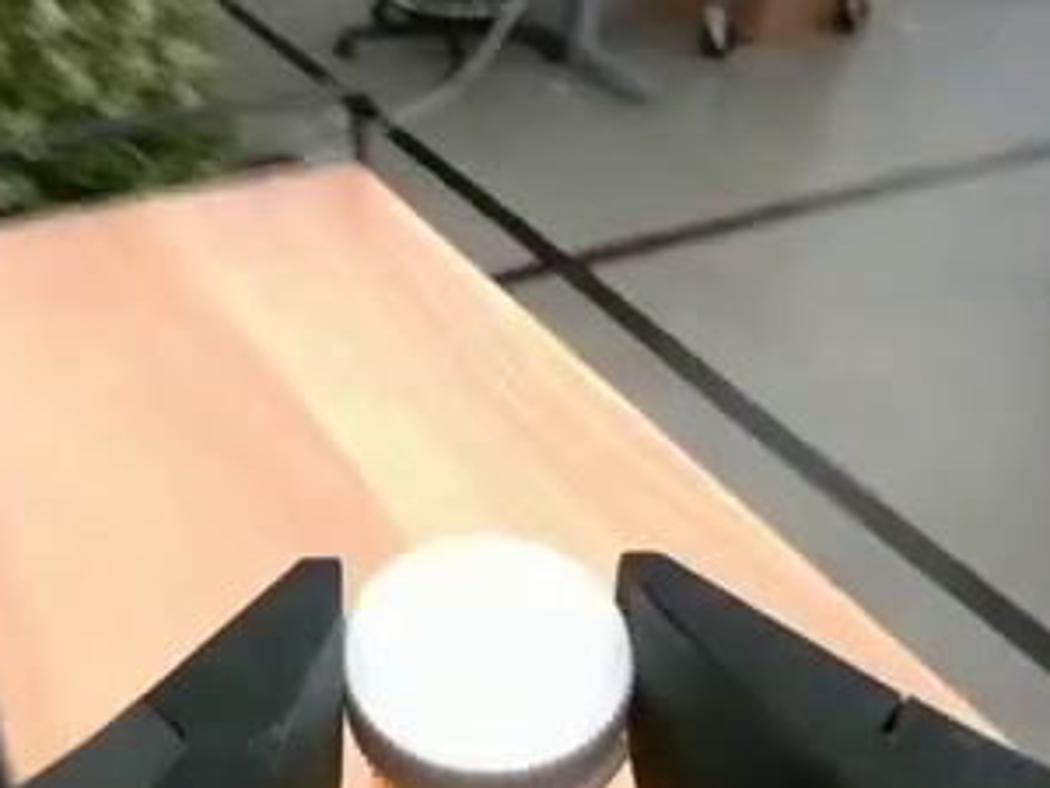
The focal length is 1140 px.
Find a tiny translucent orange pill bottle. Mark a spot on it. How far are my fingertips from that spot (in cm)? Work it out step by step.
Where the fingertips would meet: at (475, 596), depth ~ 10.9 cm
Tiny translucent orange pill bottle: at (488, 646), depth ~ 9.9 cm
Forward = object depth - fingertip depth = 9.9 - 10.9 = -1.0 cm
Right of the fingertips ~ 0.0 cm
Down from the fingertips ~ 0.3 cm
Distance = sqrt(forward**2 + right**2 + down**2) = sqrt((-1.0)**2 + 0.0**2 + 0.3**2) = 1.0 cm
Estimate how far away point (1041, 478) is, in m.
1.829
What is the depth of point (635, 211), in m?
2.495
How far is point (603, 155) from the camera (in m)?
2.714
